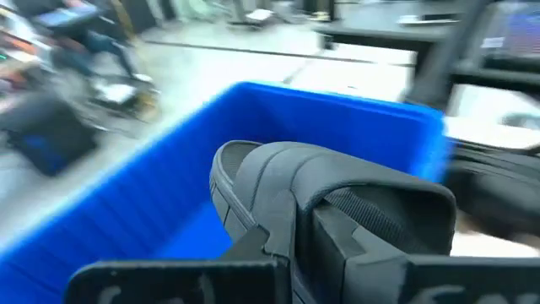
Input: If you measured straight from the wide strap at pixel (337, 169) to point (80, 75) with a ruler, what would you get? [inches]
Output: Around 140.8 inches.
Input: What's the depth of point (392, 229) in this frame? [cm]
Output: Around 13.2 centimeters.
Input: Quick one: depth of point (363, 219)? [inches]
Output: Around 5.0 inches.
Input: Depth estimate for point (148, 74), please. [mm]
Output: Around 3390 millimeters.
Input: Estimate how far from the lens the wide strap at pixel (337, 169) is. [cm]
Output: Around 10.6 centimeters.
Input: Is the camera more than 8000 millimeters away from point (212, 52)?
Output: Nope.
